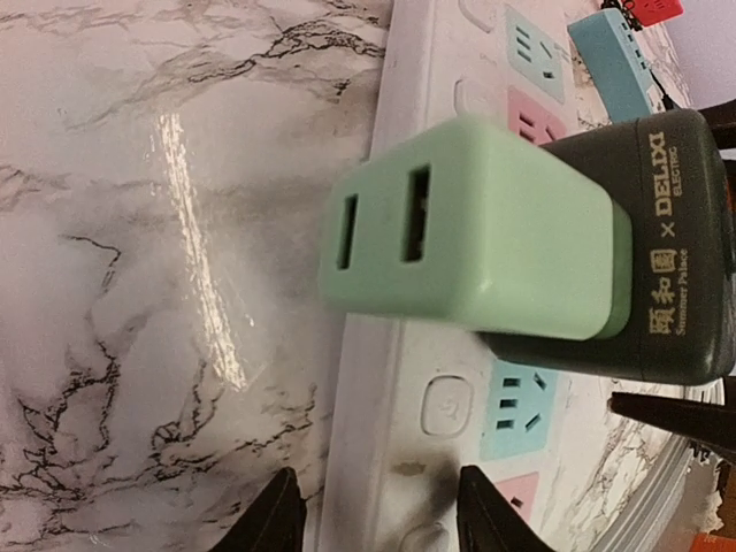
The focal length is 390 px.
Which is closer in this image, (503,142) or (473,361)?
(503,142)

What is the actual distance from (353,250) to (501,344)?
51 millimetres

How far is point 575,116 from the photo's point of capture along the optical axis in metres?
0.13

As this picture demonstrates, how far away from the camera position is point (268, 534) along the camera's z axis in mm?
65

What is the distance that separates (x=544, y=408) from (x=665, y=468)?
315mm

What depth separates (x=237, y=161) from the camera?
0.10m

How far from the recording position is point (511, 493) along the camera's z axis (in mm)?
105

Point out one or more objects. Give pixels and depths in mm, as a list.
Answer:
- charger [472,230]: 40 mm
- cube [661,265]: 57 mm
- strip [397,380]: 86 mm

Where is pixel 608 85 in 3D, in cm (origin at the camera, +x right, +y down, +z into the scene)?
(15.5, -13.1, 20.3)

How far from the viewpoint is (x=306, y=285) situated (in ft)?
0.35

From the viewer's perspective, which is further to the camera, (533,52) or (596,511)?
(596,511)

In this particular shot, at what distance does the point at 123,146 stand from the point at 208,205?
2.9 cm

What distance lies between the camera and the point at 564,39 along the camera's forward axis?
135 millimetres

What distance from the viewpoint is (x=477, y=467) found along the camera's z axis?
0.290 feet

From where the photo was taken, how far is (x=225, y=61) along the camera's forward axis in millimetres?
95

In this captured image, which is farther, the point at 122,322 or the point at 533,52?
the point at 533,52

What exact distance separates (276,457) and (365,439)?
0.03 m

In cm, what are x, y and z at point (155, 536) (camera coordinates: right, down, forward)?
(-6.1, 7.0, 8.0)
